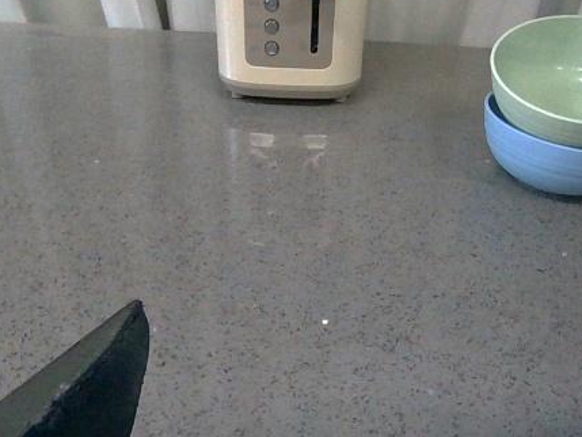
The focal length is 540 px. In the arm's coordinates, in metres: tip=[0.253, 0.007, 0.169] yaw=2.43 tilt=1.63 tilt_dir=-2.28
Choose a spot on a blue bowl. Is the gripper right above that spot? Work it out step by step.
Blue bowl: pixel (563, 162)
Going straight down, the gripper lands: below the image
Error right in the image ≈ 0.165 m
Error up in the image ≈ 0.269 m
Image right, in the arm's axes = (cos(yaw), sin(yaw)) = (cos(2.43), sin(2.43)) = (-0.757, 0.653)
Image up, in the arm's axes = (-sin(yaw), cos(yaw)) = (-0.653, -0.757)
Move = error right * image right + error up * image up = 0.165 * (-0.757, 0.653) + 0.269 * (-0.653, -0.757) = (-0.301, -0.096) m
New position = tip + move = (0.253, 0.007) + (-0.301, -0.096) = (-0.048, -0.089) m
Distance to move = sqrt((-0.301)^2 + (-0.096)^2) = 0.316 m
Lined up (within 0.02 m)? 0.316 >= 0.02, so no
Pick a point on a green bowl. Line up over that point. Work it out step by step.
Green bowl: pixel (570, 78)
Going straight down, the gripper lands: below the image
Error right in the image ≈ 0.202 m
Error up in the image ≈ 0.369 m
Image right, in the arm's axes = (cos(yaw), sin(yaw)) = (cos(2.43), sin(2.43)) = (-0.757, 0.653)
Image up, in the arm's axes = (-sin(yaw), cos(yaw)) = (-0.653, -0.757)
Move = error right * image right + error up * image up = 0.202 * (-0.757, 0.653) + 0.369 * (-0.653, -0.757) = (-0.394, -0.147) m
New position = tip + move = (0.253, 0.007) + (-0.394, -0.147) = (-0.141, -0.140) m
Distance to move = sqrt((-0.394)^2 + (-0.147)^2) = 0.421 m
Lined up to begin with (within 0.02 m)? 0.421 >= 0.02, so no
